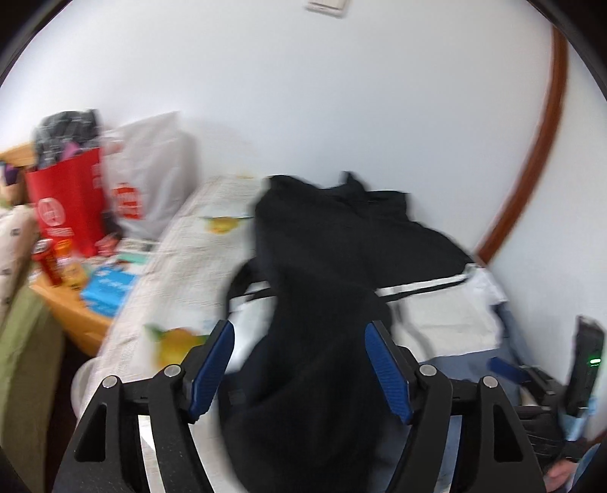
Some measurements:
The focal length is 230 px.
Measure the straight-line distance from the white plastic bag at pixel (151, 182) to the spot at pixel (326, 260). Use centimeters. Use a full sentence.
A straight line from the white plastic bag at pixel (151, 182) to the spot at pixel (326, 260) would be 41.9 centimetres long.
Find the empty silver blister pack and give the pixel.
I don't see an empty silver blister pack.
